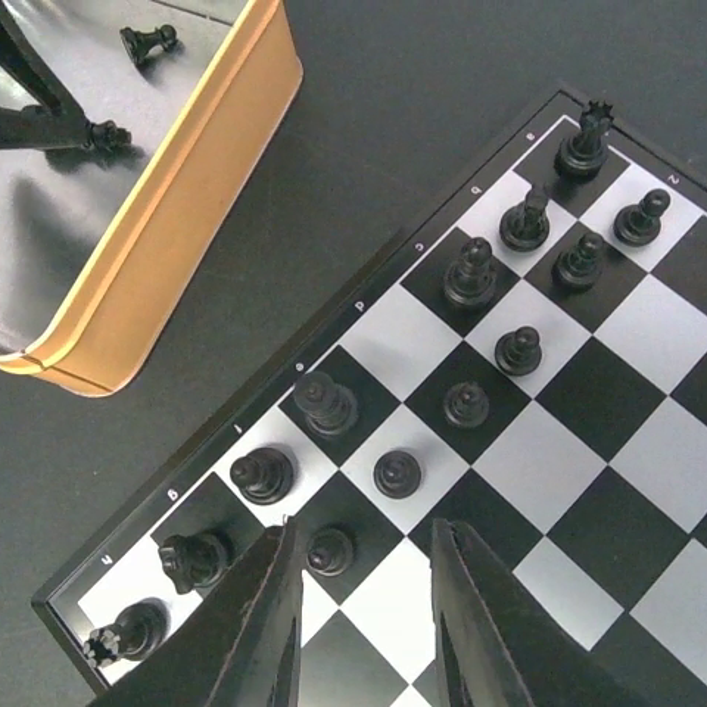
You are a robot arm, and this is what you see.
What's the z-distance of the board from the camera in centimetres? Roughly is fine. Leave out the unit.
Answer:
19
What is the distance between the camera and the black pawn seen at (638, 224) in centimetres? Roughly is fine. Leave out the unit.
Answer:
20
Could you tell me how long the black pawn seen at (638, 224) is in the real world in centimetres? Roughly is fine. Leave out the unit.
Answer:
2
